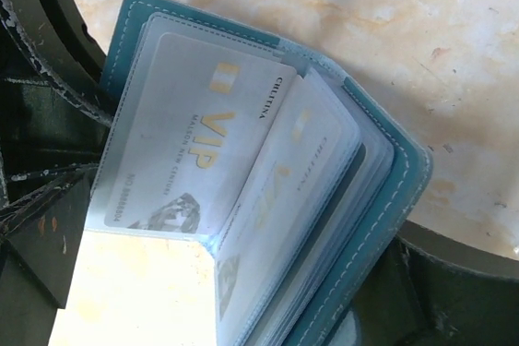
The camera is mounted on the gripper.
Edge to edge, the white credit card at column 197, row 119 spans 5.0 cm.
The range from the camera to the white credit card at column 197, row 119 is 13.5 cm.
